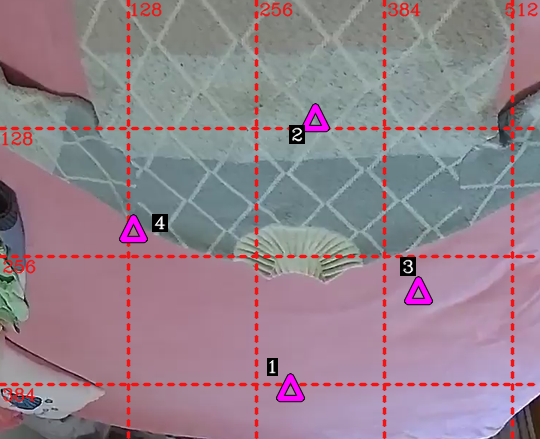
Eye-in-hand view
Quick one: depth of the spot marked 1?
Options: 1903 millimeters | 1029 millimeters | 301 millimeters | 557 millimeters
1029 millimeters

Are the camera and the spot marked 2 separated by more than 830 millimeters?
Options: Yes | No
No

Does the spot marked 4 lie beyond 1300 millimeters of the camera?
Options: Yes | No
No

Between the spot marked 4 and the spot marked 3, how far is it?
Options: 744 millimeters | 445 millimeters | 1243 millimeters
445 millimeters

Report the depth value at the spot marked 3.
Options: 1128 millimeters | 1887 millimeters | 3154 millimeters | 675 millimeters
675 millimeters

